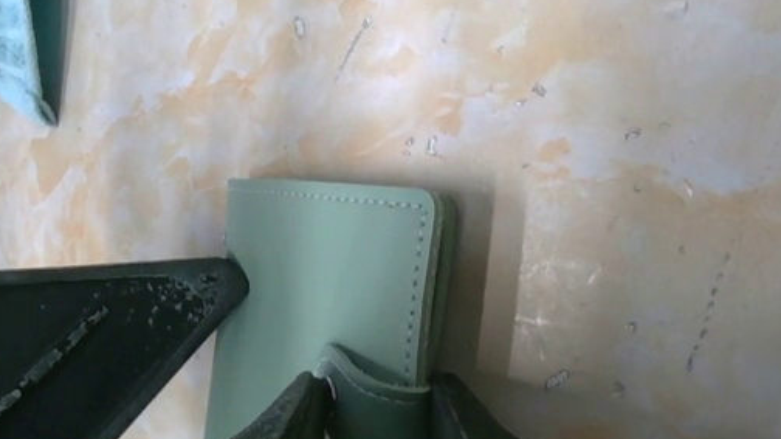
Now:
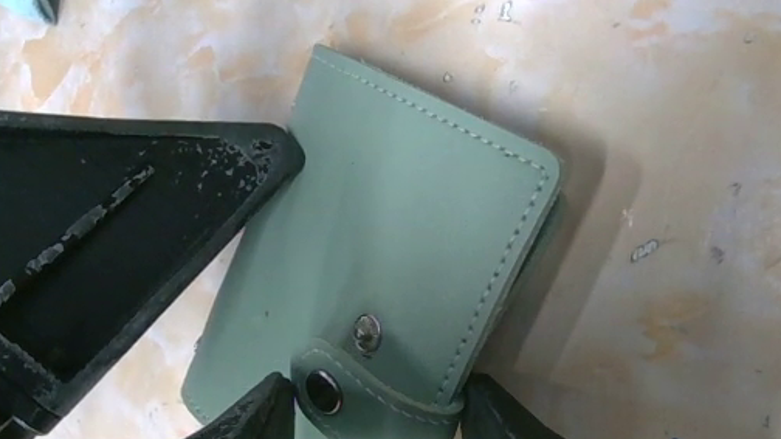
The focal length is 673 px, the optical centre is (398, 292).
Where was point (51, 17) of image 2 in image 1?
[52, 120]
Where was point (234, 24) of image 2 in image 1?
[205, 138]
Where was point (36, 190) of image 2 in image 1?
[3, 323]
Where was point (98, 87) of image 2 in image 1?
[92, 187]
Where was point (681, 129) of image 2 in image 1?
[583, 268]
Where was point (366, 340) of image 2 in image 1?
moved
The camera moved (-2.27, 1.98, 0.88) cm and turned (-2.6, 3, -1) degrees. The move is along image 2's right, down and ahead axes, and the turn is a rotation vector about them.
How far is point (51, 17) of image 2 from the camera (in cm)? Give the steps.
In image 1: (52, 120)
Lens distortion: small
With the camera's turn undone = (52, 120) rotated by (2.6, -3, 1) degrees = (5, 75)
Shift in y = 75 - 17 = 58 px
Pixels from centre = 75 - 292 = -217 px
Depth = (focal length × move down - pixels from centre × move ahead) / shift = (673 × 1.98 - (-217) × 0.88) / 58 = (1332.54 - (-190.96)) / 58 = 1523.5 / 58 = 26.3 cm
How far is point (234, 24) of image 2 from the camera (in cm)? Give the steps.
In image 1: (205, 138)
Lens distortion: small
With the camera's turn undone = (205, 138) rotated by (2.6, -3, 1) degrees = (167, 99)
Shift in y = 99 - 24 = 75 px
Pixels from centre = 99 - 292 = -193 px
Depth = (focal length × move down - pixels from centre × move ahead) / shift = (673 × 1.98 - (-193) × 0.88) / 75 = (1332.54 - (-169.84)) / 75 = 1502.38 / 75 = 20.0 cm
